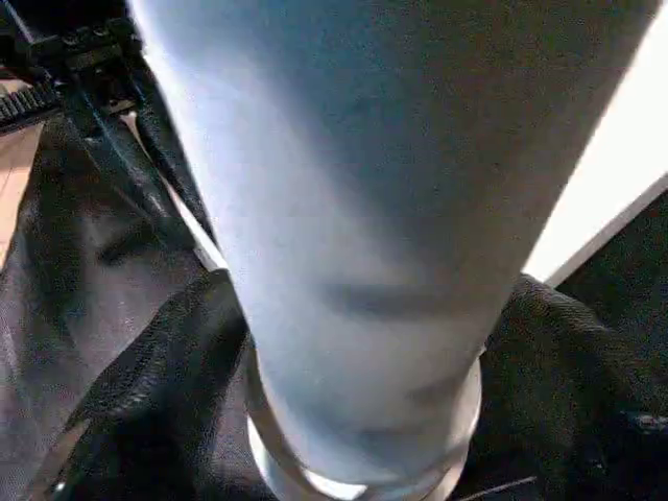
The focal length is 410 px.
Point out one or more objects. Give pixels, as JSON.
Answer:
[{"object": "tube", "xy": [365, 209]}]

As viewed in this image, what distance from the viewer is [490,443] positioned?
14.8 centimetres
